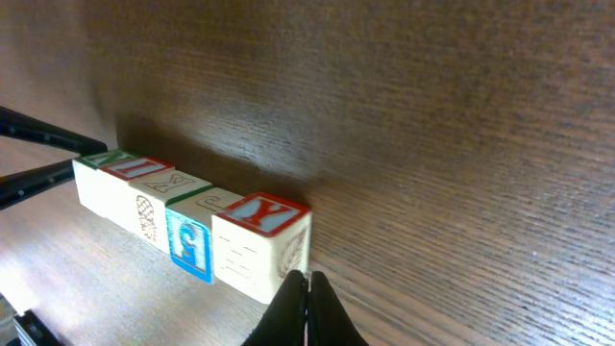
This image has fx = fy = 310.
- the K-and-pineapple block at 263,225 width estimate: 4.0 cm
